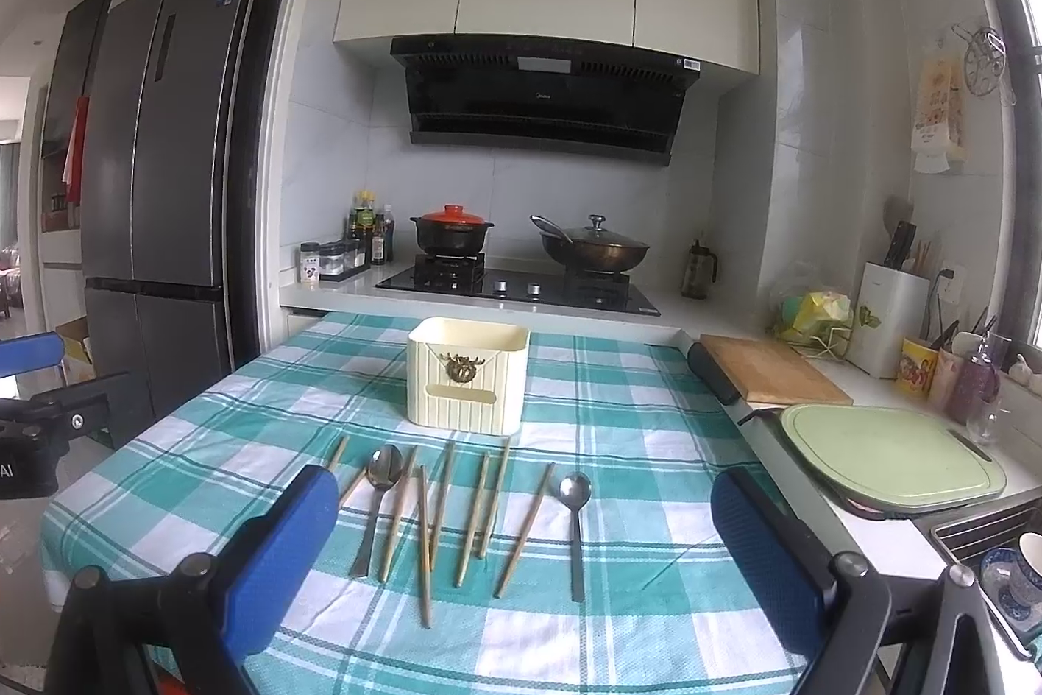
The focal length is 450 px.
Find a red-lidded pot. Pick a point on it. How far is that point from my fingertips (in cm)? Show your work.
Where the fingertips would meet: pixel (526, 458), depth ≈ 12.9 cm
Red-lidded pot: pixel (450, 230), depth ≈ 125.0 cm
Ahead = object depth − fingertip depth = 125.0 − 12.9 = 112.1 cm
Right of the fingertips ≈ -20.6 cm
Down from the fingertips ≈ -32.7 cm
Straight-line distance = √(ahead² + right² + down²) = √(112.1² + (-20.6)² + (-32.7)²) = 118.6 cm
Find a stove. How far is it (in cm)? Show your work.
Position in the image: (434, 274)
Opposite edges: (407, 268), (642, 294)
Size in the image = √((642 − 407)² + (294 − 268)²) = 236 px
Actual size ≈ 71.3 cm
Depth = focal length × actual size ÷ size in the image = 450 × 71.3 ÷ 236 = 136.0 cm
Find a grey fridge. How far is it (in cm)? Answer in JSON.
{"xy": [164, 234], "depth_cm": 100.1}
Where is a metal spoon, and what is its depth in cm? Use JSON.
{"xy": [385, 463], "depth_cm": 49.3}
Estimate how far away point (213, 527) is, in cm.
34.7
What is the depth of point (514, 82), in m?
1.255
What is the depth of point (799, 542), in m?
0.074
